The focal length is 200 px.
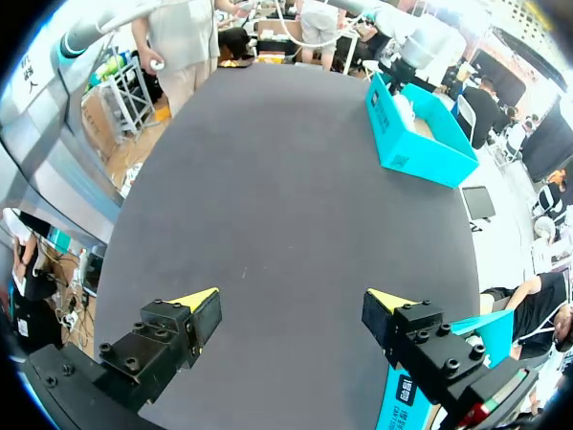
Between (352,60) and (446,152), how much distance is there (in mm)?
2674

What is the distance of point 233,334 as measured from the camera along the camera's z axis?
0.29 metres

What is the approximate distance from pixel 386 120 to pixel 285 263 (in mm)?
456

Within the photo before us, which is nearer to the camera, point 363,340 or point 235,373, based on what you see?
point 235,373

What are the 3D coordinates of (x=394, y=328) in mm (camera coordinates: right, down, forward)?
(47, 49, 68)

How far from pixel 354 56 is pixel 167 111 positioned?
2432 mm

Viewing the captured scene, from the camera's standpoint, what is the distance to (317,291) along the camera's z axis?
0.34 metres

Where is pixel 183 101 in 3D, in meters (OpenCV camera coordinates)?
(-0.577, -0.626, 0.883)

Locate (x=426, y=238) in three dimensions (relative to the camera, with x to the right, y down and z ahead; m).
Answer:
(0.337, 0.056, 0.401)

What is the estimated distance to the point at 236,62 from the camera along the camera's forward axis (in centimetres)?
72.3

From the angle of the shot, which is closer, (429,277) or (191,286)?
(191,286)

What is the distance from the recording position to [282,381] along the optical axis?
260 mm

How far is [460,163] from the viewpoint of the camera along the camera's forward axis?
0.39 meters

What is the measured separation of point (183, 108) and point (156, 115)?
64.81 inches

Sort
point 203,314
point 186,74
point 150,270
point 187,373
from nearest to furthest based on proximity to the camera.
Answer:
1. point 203,314
2. point 187,373
3. point 150,270
4. point 186,74

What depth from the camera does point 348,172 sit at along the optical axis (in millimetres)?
465

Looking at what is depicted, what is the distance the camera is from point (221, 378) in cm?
25.2

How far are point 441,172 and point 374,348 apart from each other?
0.49 m

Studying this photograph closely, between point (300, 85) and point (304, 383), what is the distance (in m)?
0.88

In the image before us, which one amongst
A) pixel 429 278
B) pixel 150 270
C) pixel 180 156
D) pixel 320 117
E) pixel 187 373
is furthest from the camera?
pixel 320 117

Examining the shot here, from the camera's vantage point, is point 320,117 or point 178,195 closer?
point 178,195

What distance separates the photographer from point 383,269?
36.4 centimetres

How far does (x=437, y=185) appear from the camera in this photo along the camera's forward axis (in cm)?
48.5
